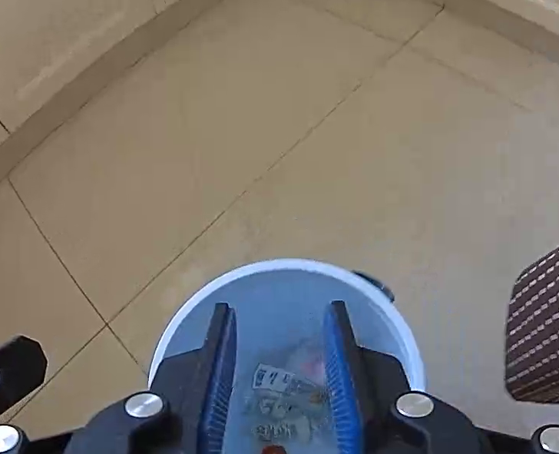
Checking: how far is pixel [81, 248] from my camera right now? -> about 821 mm
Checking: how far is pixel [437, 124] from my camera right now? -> about 812 mm
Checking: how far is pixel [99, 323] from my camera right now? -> about 744 mm
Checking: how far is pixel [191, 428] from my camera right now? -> about 78 mm
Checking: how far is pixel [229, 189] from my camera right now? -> about 823 mm
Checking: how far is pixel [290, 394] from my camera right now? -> about 603 mm
